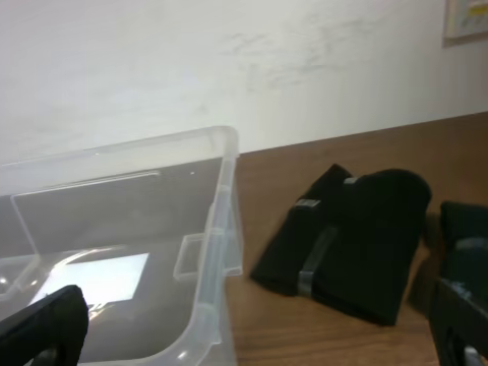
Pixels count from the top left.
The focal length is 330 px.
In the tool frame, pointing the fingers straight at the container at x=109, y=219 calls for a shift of 17.0cm to the left and 14.2cm down.
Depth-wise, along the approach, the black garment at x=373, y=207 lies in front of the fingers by 22.0cm.
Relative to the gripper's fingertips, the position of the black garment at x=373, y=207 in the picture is higher.
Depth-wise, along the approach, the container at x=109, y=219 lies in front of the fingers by 28.3cm.
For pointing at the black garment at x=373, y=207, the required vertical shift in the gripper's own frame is down.
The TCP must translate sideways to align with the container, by 17.0cm to the left.
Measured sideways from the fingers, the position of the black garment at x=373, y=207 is 13.0cm to the right.
